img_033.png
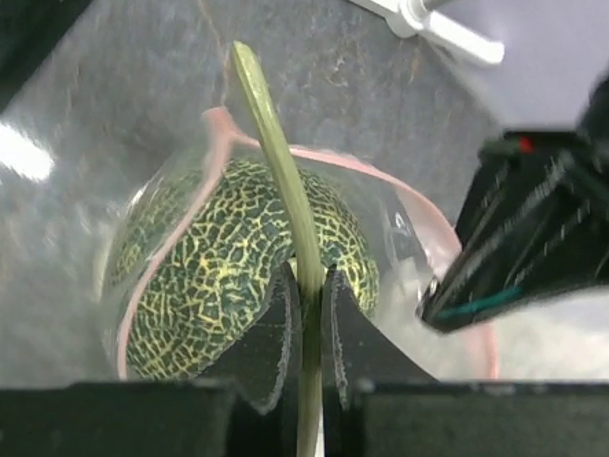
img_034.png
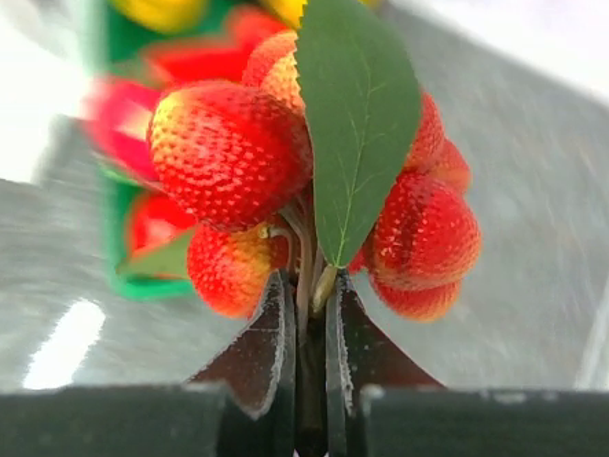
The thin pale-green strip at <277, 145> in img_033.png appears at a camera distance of 120mm.
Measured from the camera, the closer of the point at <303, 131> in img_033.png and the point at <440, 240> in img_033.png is the point at <440, 240> in img_033.png.
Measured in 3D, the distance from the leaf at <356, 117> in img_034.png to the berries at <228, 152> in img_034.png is 29mm.
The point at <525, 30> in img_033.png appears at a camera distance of 711mm.
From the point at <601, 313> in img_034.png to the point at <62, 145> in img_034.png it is 532mm.
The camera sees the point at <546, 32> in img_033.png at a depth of 699mm.
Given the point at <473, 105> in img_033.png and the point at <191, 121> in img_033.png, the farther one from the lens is the point at <473, 105> in img_033.png.
